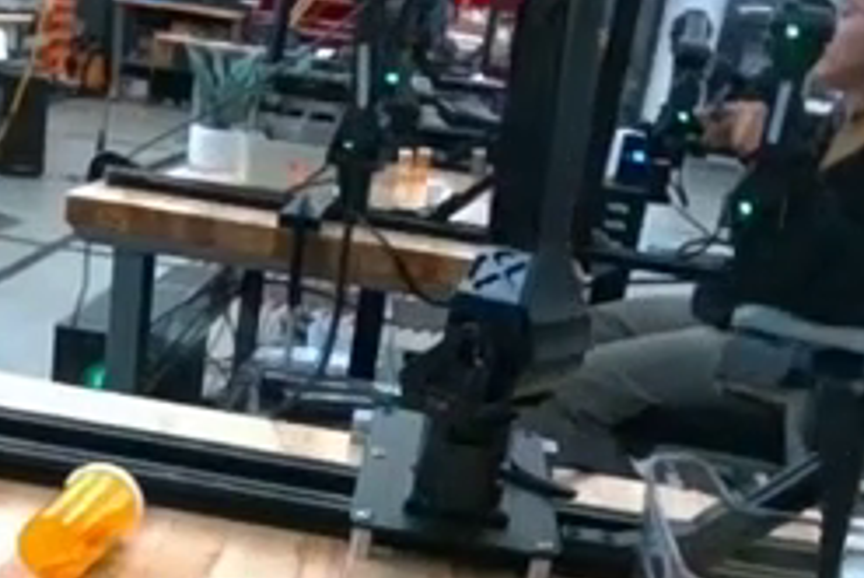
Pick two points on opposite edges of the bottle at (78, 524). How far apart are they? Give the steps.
Physical size ~ 7.8 cm
Opposite edges: (32, 571), (128, 475)
Apparent size = sqrt((128 - 32)**2 + (571 - 475)**2) = 136 px
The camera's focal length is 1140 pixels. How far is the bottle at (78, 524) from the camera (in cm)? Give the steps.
Distance = focal length * physical size / apparent size = 1140 * 7.8 / 136 = 65.4 cm
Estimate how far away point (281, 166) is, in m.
1.880
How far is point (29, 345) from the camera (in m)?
3.516
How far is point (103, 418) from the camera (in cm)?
78.9
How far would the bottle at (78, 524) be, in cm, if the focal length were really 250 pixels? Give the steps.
Distance = focal length * physical size / apparent size = 250 * 7.8 / 136 = 14.3 cm
